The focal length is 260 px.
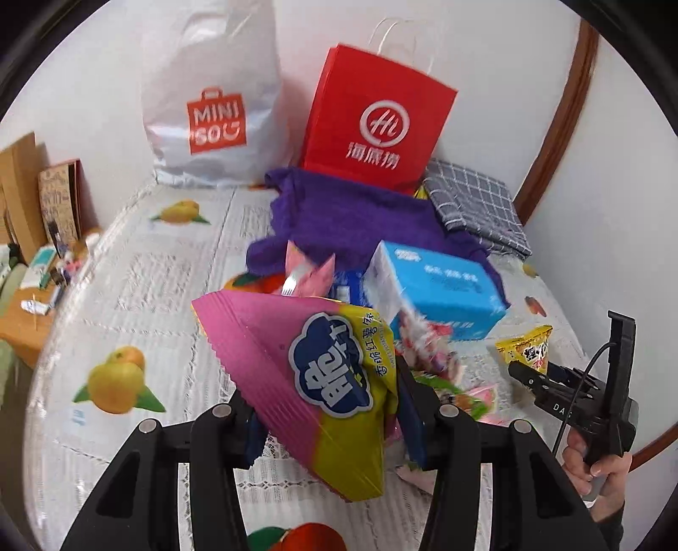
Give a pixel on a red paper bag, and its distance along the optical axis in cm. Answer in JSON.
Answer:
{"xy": [376, 136], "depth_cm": 37.7}

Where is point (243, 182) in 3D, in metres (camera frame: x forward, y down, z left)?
(0.387, -0.186, 0.150)

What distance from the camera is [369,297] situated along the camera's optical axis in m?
0.29

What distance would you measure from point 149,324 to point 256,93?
12.41 inches

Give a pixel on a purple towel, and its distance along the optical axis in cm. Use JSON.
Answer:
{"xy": [351, 216], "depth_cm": 39.7}

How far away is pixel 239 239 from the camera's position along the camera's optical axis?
295 millimetres

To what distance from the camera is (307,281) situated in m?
0.20

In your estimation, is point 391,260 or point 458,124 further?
point 458,124

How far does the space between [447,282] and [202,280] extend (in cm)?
25.0

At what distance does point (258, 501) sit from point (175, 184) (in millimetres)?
440

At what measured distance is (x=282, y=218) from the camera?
29.3 centimetres

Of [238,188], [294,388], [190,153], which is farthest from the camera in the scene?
[238,188]

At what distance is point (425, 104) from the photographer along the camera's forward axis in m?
0.33

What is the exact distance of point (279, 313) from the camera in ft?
0.30

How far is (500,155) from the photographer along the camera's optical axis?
0.55m

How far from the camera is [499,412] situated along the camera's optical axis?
0.22 meters

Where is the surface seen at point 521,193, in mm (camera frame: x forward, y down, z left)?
(631, -326, -604)

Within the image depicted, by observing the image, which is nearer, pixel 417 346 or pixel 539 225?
pixel 417 346

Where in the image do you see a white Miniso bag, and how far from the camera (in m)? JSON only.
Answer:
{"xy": [212, 118], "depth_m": 0.284}

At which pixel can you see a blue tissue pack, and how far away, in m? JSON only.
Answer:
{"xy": [440, 292], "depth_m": 0.237}

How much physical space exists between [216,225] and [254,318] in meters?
0.27
